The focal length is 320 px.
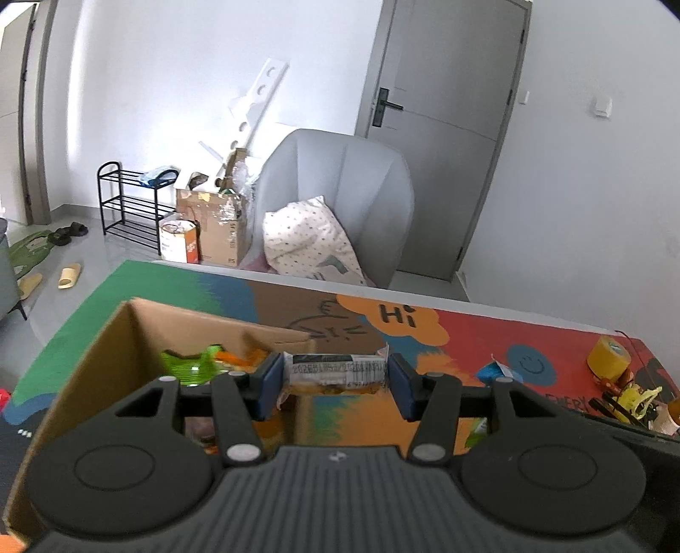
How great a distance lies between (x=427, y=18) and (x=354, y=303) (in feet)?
5.812

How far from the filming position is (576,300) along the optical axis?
0.923m

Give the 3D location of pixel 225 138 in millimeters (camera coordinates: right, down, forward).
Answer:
(-645, -850, 1626)

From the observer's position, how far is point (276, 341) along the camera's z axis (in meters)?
0.227

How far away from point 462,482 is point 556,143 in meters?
1.569

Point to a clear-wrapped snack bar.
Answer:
(335, 371)

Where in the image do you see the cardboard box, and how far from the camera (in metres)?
(85, 370), 0.155 metres

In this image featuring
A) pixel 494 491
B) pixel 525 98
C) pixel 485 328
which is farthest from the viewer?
pixel 525 98

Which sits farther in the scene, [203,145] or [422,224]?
[422,224]

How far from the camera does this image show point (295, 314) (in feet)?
1.331

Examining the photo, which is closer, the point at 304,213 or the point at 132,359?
the point at 132,359

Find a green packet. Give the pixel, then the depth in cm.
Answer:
(191, 366), 21.6 cm

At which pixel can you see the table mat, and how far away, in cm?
(468,336), 43.2 cm

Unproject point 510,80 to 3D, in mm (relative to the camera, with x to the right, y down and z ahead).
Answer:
(1027, -1210, 1381)

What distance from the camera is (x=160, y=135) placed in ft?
5.378

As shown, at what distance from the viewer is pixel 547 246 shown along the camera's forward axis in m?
1.145

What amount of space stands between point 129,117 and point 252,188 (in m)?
1.098

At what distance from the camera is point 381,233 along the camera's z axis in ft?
3.077

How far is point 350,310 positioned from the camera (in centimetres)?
43.6

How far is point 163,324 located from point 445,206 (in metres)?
1.882

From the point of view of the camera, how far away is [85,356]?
0.516 feet
